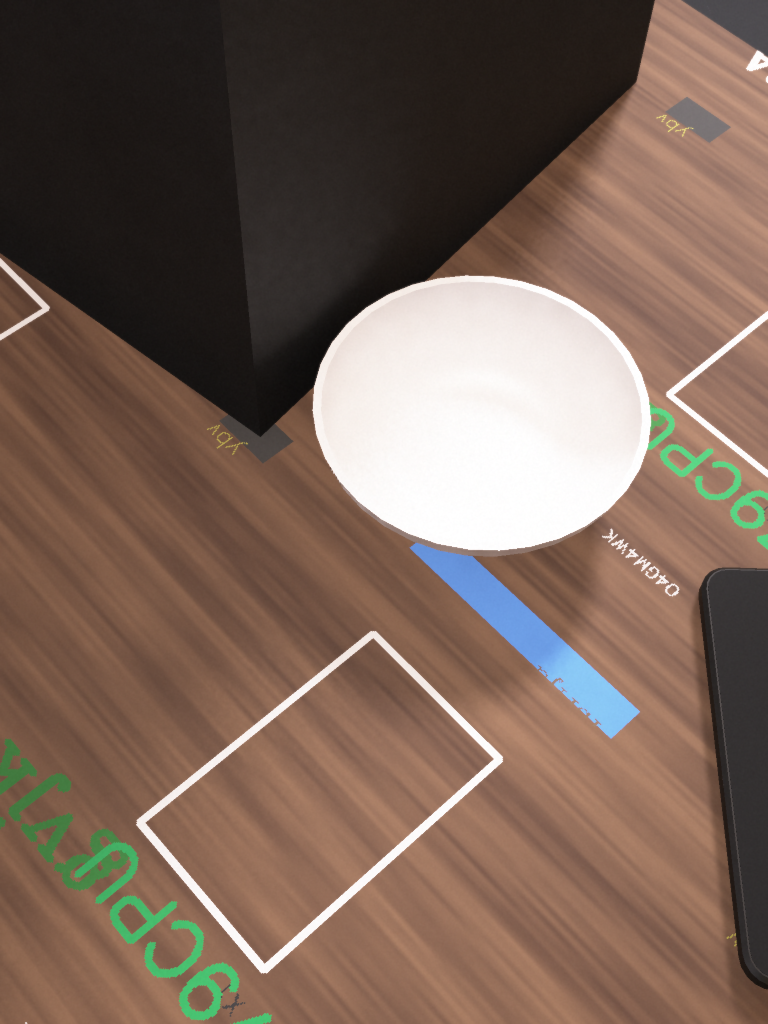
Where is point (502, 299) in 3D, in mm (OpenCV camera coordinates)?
(46, -82, 531)

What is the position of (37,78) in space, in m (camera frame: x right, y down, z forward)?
(-0.113, -0.142, 0.449)

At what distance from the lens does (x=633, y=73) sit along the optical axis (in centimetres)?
62.6

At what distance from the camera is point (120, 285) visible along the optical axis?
51.6 centimetres

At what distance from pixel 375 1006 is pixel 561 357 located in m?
0.249

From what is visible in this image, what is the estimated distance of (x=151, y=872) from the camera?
437mm

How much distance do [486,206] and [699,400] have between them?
122 millimetres

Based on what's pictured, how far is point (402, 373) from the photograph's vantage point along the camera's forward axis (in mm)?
532

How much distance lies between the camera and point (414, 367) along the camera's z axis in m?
0.535

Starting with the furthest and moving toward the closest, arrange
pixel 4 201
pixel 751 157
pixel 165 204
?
pixel 751 157, pixel 4 201, pixel 165 204

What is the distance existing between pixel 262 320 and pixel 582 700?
17.1 centimetres

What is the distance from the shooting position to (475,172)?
54.8 cm

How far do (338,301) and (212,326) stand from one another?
5.2 centimetres

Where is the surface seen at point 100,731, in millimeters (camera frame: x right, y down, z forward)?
(-95, 74, 462)

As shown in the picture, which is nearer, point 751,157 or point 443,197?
point 443,197

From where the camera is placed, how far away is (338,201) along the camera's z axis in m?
0.470

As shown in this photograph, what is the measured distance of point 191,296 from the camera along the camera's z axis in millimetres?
483

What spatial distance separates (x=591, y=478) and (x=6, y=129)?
245 millimetres

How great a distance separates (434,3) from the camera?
447 mm

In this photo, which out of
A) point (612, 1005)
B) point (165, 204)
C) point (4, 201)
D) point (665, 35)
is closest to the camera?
point (612, 1005)

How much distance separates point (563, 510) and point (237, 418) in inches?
5.10

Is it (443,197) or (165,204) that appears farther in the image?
(443,197)

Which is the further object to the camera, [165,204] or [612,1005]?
[165,204]
